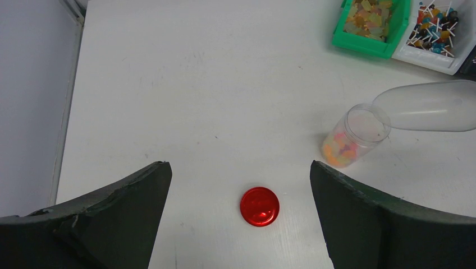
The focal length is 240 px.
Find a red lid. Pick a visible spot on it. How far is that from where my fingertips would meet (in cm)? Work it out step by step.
Where the fingertips would meet: at (238, 166), depth ≈ 14.9 cm
Red lid: at (260, 202), depth ≈ 40.1 cm
Ahead = object depth − fingertip depth = 40.1 − 14.9 = 25.2 cm
Right of the fingertips ≈ 3.3 cm
Down from the fingertips ≈ 8.9 cm
Distance = √(ahead² + right² + down²) = √(25.2² + 3.3² + 8.9²) = 26.9 cm
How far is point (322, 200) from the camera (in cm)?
12.6
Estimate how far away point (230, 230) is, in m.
0.39
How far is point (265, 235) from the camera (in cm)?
38.9
